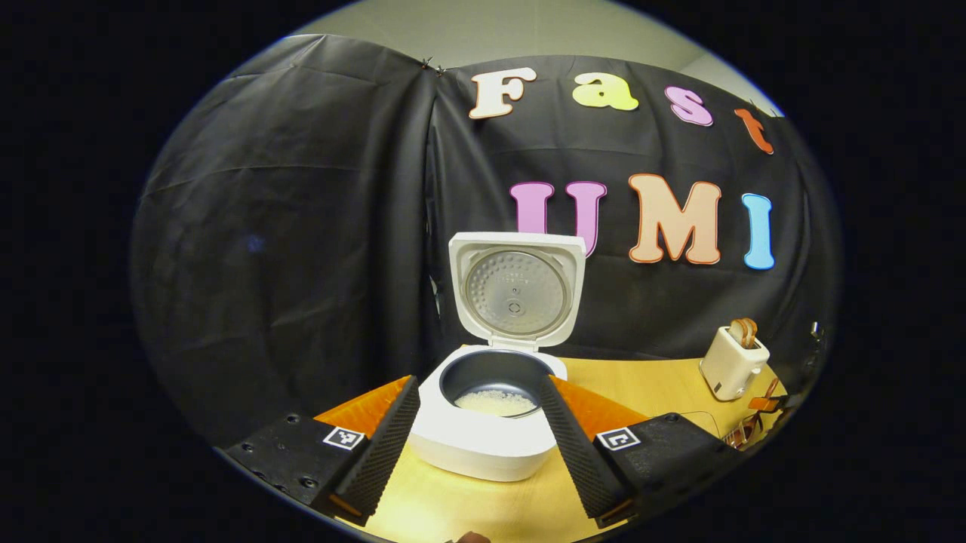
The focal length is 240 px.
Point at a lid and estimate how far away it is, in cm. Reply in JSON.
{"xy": [518, 268], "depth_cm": 38.7}
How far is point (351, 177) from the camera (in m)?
0.512
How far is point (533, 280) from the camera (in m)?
0.388
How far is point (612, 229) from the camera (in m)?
0.616
